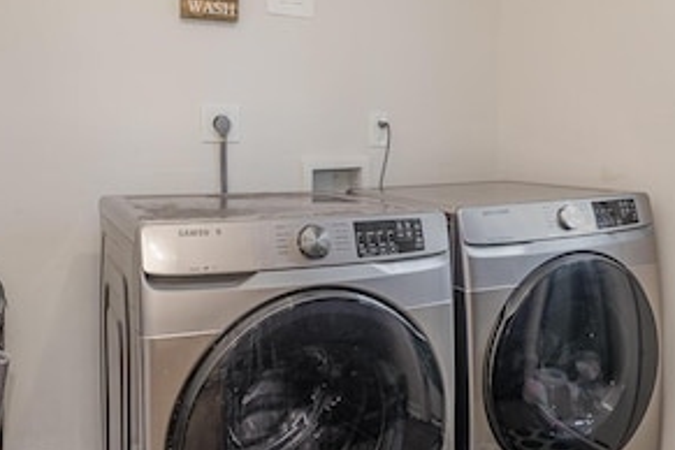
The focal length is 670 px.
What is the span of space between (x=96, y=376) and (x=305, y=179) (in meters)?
0.85

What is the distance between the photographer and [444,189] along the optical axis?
2.17 m

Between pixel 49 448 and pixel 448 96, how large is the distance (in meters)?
1.73

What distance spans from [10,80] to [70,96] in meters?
0.16

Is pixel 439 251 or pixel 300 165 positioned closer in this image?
pixel 439 251

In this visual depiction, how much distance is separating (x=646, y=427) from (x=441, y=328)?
2.85ft

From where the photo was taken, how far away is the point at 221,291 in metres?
1.31

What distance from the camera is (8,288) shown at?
192 centimetres

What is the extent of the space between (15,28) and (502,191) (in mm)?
1483

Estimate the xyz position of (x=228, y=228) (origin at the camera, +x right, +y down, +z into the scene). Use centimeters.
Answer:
(-21, 0, 132)

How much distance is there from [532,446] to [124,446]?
3.27 feet

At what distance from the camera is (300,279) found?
138 cm

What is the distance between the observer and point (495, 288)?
1646mm

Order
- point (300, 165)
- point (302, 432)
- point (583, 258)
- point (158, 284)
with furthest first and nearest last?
1. point (300, 165)
2. point (583, 258)
3. point (302, 432)
4. point (158, 284)

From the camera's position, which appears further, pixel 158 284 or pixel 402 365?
pixel 402 365

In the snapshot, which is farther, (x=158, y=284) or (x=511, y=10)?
(x=511, y=10)

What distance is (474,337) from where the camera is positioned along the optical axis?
1645 millimetres

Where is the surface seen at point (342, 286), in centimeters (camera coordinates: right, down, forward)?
(1, 12, 143)

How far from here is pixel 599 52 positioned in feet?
6.92

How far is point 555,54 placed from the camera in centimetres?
229

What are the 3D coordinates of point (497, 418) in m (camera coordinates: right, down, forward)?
(0.40, 0.47, 1.70)

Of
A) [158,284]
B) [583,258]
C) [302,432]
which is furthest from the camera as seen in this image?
[583,258]

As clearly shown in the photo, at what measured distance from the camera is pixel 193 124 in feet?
6.78
